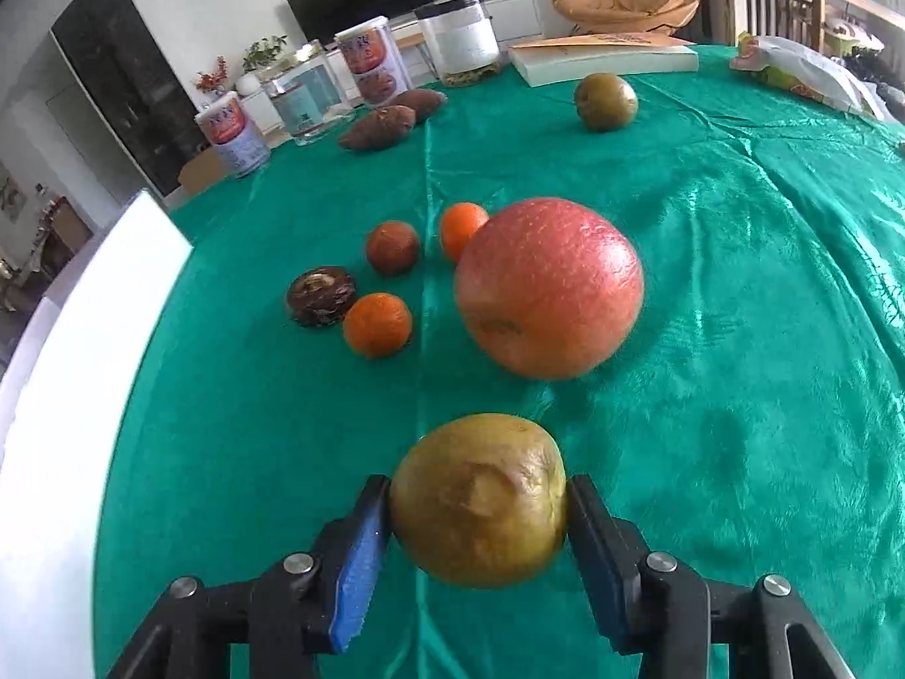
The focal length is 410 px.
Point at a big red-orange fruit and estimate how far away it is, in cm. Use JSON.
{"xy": [548, 290], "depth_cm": 12.1}
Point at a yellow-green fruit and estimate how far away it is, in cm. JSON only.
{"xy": [482, 502], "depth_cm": 9.1}
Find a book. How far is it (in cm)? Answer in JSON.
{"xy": [604, 56], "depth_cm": 31.4}
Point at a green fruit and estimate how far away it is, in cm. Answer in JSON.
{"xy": [604, 99], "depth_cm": 23.2}
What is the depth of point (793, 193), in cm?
18.4
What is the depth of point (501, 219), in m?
0.130
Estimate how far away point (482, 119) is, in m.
0.317
